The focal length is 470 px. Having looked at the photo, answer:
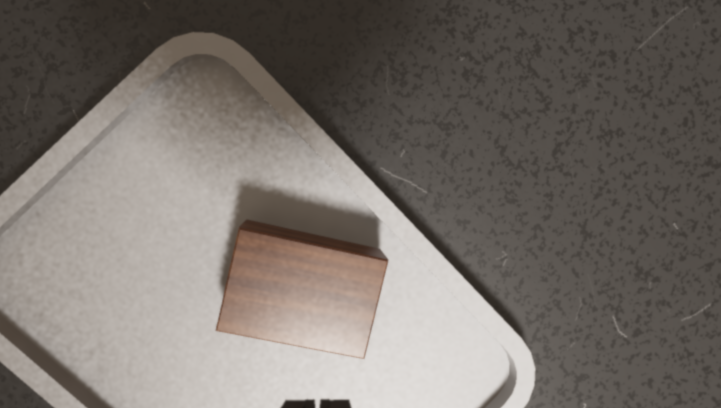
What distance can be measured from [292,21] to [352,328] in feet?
0.39

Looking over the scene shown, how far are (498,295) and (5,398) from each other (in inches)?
7.96

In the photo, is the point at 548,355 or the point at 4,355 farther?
the point at 548,355

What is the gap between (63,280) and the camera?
18.1cm

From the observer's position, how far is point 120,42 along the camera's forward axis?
0.584 ft

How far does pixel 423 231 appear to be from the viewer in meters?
0.20

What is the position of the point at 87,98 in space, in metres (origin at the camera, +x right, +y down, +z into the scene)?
(-0.104, -0.040, 0.179)

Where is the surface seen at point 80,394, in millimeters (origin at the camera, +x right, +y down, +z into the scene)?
(-107, 73, 182)

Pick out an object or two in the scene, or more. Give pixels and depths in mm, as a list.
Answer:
- block (302, 289): 169 mm
- tray (154, 257): 184 mm

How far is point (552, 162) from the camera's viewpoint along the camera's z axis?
20.1 cm

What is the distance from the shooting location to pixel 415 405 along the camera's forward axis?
20.2 cm

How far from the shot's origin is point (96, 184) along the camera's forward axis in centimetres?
17.9

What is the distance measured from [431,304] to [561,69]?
0.11 metres

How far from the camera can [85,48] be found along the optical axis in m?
0.18

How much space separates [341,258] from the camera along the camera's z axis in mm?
170

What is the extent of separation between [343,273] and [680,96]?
0.543 feet
